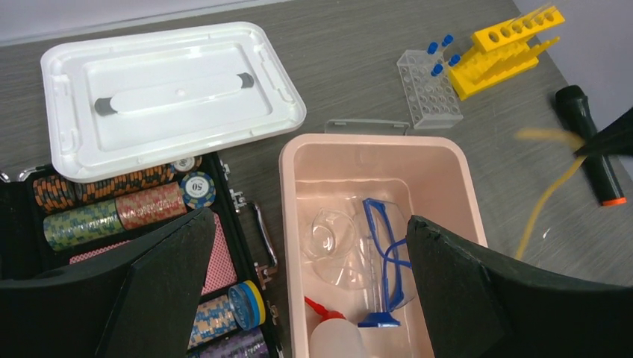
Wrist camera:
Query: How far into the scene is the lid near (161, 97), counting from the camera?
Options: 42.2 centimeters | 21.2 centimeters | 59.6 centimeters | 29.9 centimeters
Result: 42.2 centimeters
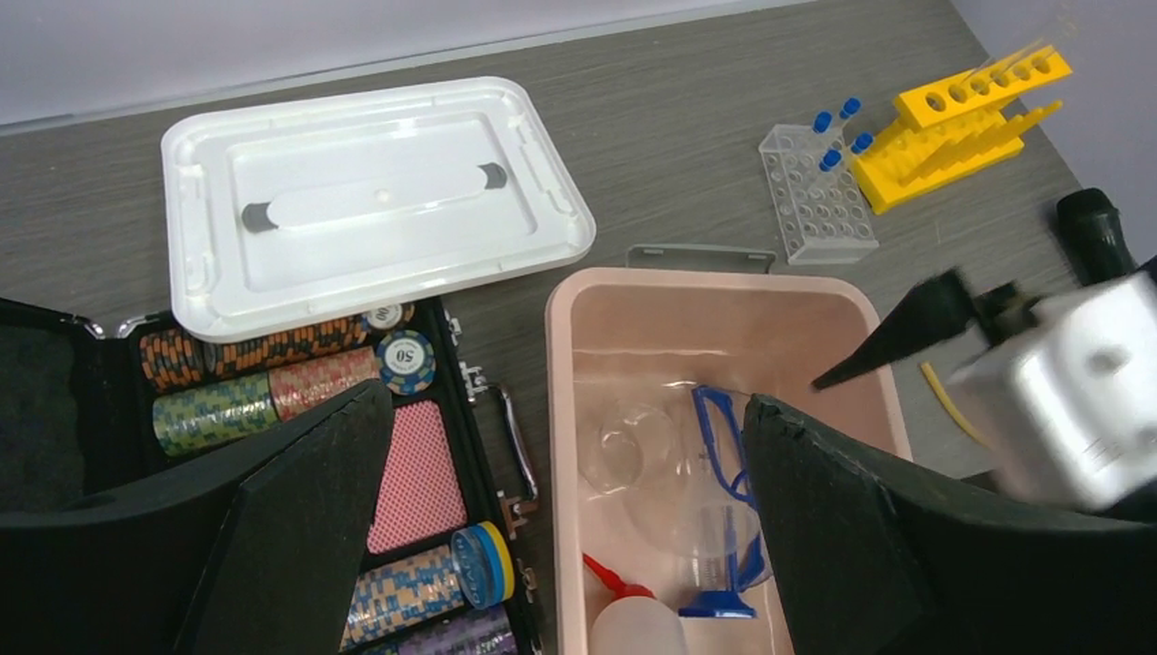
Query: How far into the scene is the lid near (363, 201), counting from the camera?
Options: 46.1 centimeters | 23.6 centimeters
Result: 46.1 centimeters
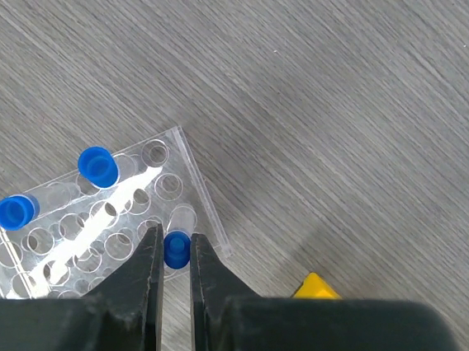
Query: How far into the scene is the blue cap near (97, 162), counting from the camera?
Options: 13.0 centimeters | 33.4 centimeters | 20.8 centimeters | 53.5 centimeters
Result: 13.0 centimeters
